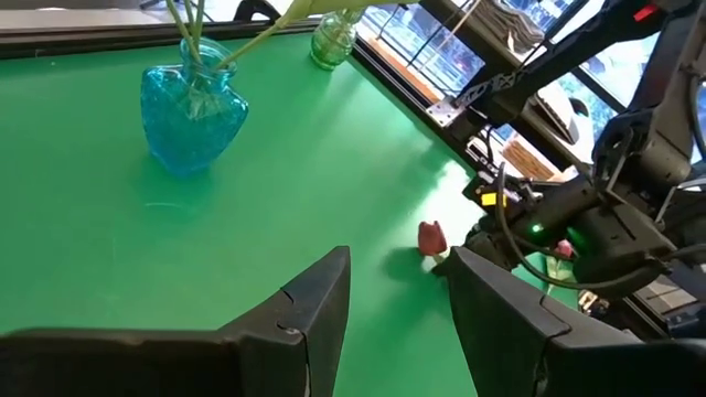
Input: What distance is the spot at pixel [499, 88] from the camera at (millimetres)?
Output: 641 mm
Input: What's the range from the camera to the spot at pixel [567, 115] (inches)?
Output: 42.2 in
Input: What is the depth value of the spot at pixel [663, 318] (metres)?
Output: 0.742 m
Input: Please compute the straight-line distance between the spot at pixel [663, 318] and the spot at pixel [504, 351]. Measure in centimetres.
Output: 94.3 cm
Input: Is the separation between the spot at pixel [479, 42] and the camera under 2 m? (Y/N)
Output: Y
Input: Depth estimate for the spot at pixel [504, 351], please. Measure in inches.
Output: 2.5 in
